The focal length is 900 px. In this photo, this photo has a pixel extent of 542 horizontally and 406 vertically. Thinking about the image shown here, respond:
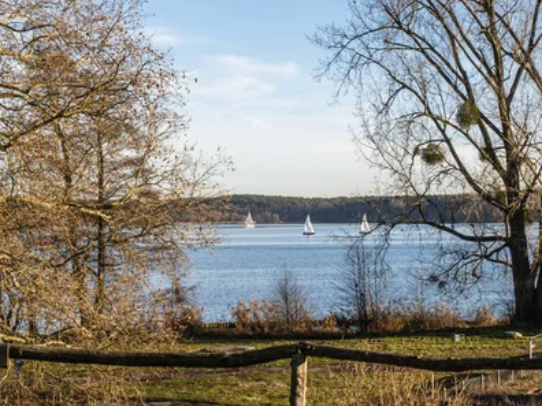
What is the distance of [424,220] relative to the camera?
30.9 metres

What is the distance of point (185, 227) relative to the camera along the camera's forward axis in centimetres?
1847

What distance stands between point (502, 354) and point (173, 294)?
9.23 m

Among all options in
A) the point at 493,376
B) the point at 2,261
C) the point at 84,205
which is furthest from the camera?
the point at 493,376

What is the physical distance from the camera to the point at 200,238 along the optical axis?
1861 centimetres

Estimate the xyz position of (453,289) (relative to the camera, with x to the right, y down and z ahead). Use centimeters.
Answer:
(646, 305, 3158)

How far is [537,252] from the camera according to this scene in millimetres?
30372

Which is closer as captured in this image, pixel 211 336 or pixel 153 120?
pixel 153 120

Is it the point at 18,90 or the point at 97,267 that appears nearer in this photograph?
the point at 18,90

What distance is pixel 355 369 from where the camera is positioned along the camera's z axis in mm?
13771

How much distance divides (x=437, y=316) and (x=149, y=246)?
59.4 ft

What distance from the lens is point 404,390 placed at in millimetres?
11853

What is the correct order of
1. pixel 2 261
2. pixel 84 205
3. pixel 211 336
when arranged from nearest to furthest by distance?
pixel 2 261
pixel 84 205
pixel 211 336

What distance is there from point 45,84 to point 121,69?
1231 millimetres

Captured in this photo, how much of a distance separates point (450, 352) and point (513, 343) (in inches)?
131

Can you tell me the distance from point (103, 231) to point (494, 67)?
63.5 ft

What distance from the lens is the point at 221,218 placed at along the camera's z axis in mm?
25763

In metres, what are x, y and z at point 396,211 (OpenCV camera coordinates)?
(4.31, 0.28, 30.78)

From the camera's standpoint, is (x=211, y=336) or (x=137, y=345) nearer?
(x=137, y=345)

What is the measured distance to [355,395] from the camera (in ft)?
41.3

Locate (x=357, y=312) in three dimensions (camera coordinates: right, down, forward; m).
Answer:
(3.39, 4.27, 34.91)

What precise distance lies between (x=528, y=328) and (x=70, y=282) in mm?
21720

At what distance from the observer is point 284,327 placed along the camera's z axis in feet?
107
